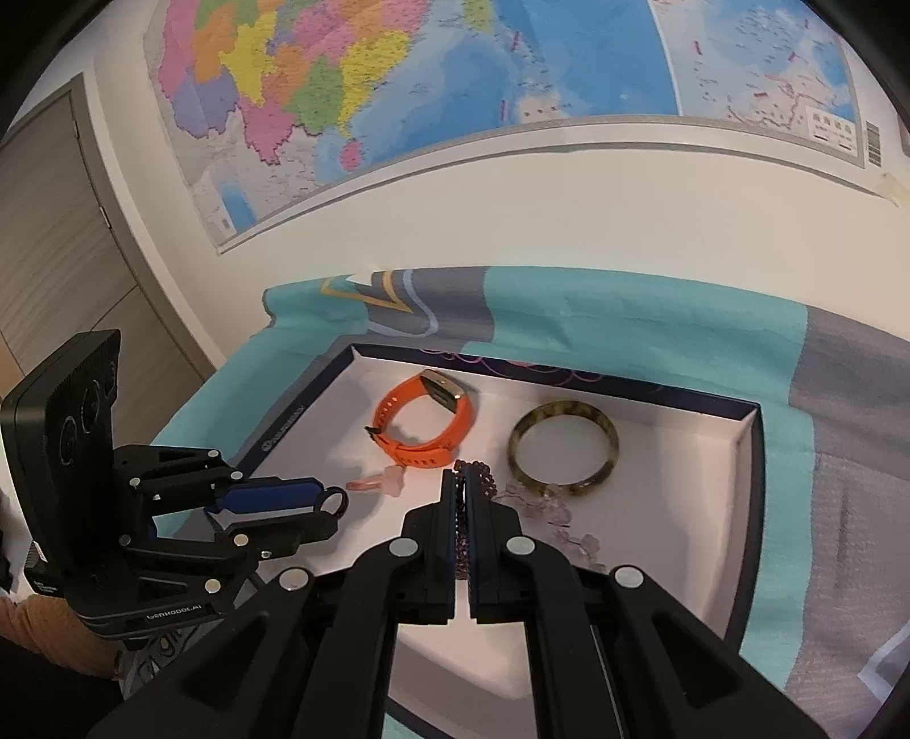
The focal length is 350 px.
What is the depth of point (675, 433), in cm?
16.3
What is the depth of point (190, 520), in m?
0.231
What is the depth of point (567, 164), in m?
0.188
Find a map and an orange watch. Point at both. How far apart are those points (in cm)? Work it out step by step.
Map: pixel (352, 101), depth ~ 21.5 cm
Orange watch: pixel (431, 383), depth ~ 22.7 cm
Difference in the image plane ~ 26.0 cm
Depth difference = 22.7 - 21.5 = 1.2 cm
Straight-line distance = sqrt(difference in the image plane**2 + depth difference**2) = sqrt(26.0**2 + 1.2**2) = 26.0 cm
